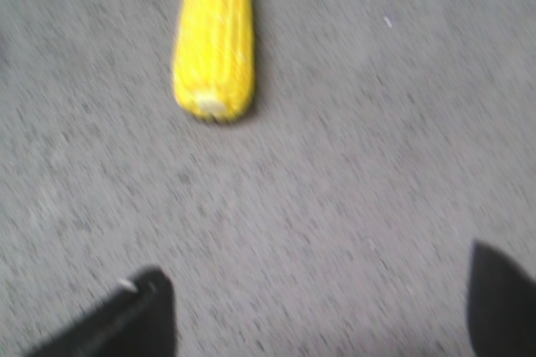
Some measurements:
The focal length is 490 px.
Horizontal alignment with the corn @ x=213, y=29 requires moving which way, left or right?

Left

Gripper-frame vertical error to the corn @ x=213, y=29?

1.6 inches up

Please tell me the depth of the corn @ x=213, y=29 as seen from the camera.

12.5 inches

